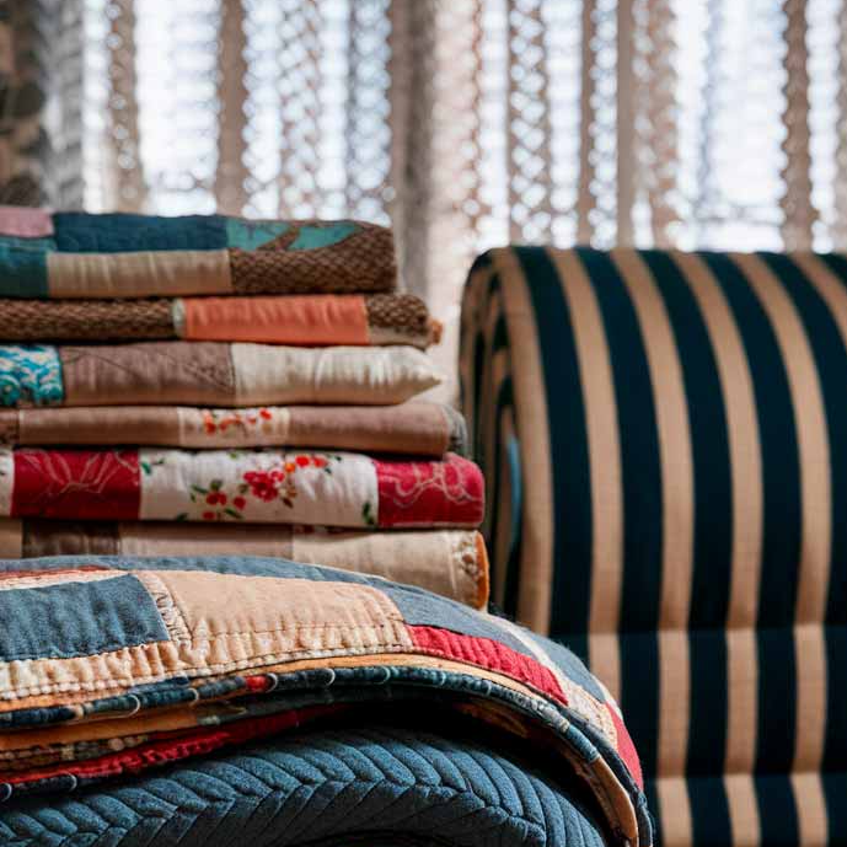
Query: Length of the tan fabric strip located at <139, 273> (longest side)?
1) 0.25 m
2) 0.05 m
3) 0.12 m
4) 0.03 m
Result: 3
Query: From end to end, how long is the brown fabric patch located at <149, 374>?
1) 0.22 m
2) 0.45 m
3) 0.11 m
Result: 3
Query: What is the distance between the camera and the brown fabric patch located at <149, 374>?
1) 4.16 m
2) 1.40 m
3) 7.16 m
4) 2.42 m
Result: 2
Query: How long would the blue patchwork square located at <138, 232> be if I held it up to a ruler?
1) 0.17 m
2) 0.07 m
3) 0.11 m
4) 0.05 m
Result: 3
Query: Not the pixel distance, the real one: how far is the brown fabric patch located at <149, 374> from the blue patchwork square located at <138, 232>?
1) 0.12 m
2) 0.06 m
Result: 1
